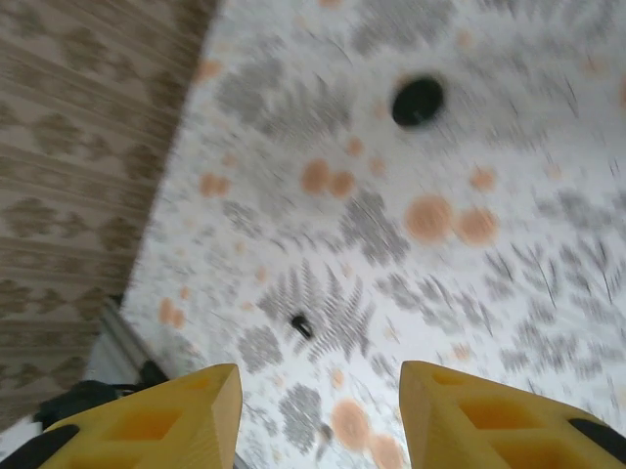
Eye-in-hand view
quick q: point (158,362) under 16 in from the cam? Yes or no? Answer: no
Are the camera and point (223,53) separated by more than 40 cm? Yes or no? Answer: yes
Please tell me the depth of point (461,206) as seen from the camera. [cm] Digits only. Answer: 30.9
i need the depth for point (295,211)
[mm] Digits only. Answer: 434
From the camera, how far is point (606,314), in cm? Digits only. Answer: 23.5
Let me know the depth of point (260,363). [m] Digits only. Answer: 0.426
